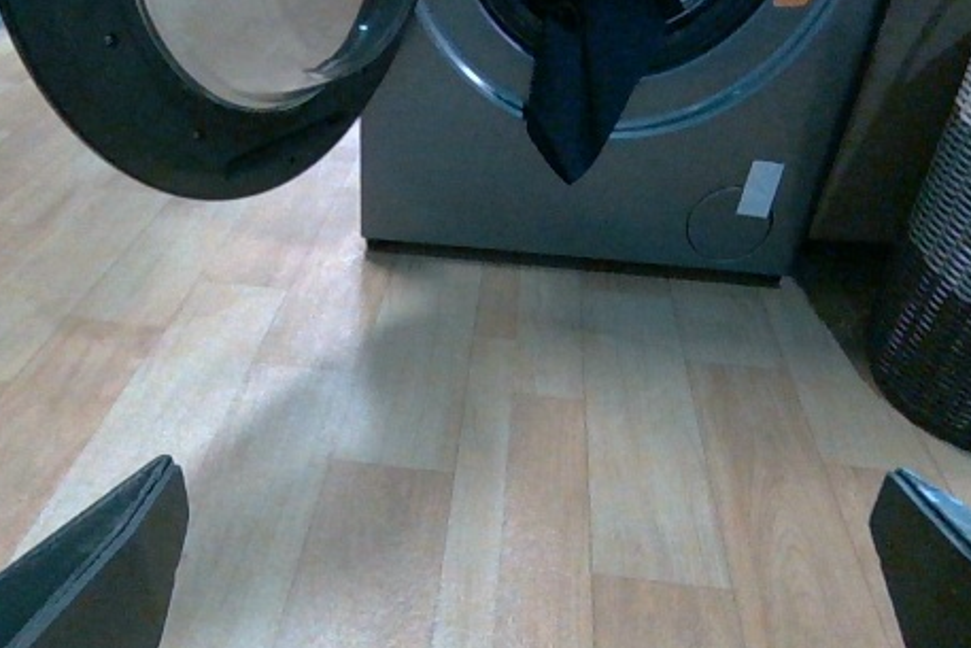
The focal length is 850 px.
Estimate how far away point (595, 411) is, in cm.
95.7
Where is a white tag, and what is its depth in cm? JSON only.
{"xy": [763, 183], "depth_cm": 110.6}
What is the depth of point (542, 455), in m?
0.889
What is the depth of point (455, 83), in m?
1.049
